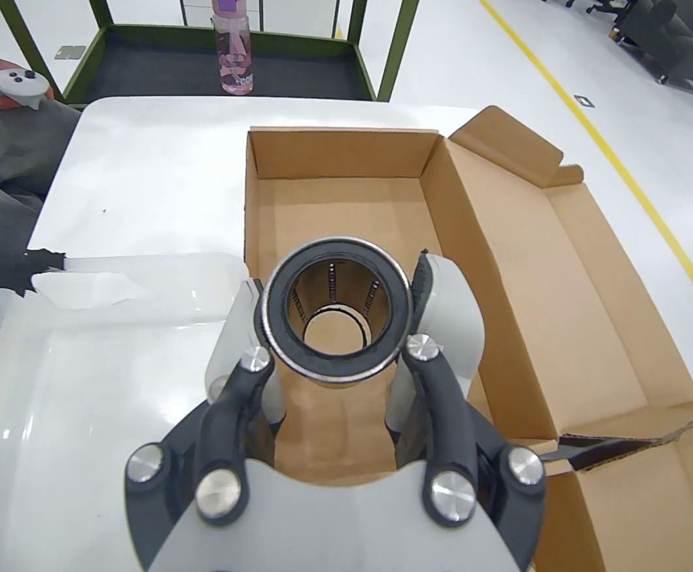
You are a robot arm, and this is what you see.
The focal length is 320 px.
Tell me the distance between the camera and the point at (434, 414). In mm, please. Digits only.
73

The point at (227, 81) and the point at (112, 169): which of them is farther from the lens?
point at (227, 81)

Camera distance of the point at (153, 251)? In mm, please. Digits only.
321

